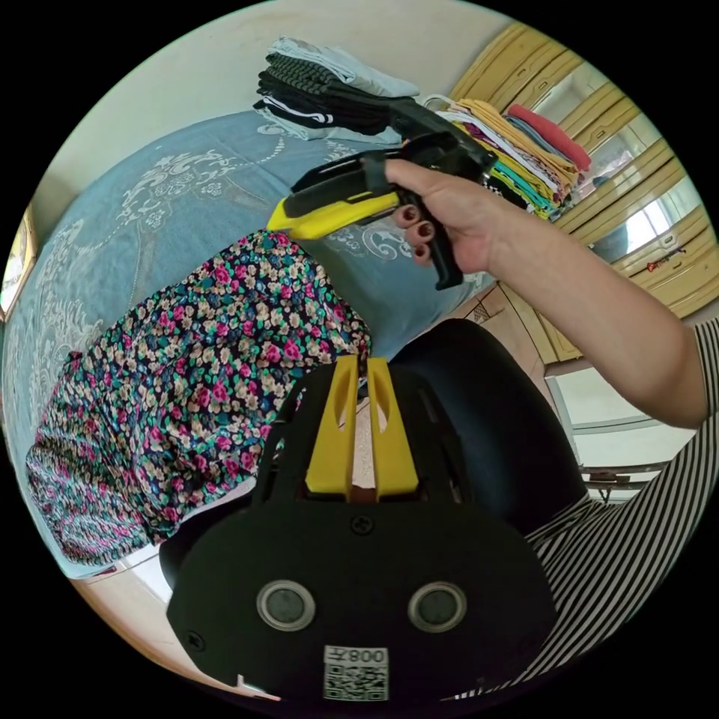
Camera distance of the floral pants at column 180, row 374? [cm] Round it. 19 centimeters.
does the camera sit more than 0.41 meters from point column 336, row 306 No.
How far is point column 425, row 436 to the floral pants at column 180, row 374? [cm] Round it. 27 centimeters.
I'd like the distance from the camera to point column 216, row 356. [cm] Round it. 21 centimeters.
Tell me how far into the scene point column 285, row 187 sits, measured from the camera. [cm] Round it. 34 centimeters.
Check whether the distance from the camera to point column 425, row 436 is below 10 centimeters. Yes.
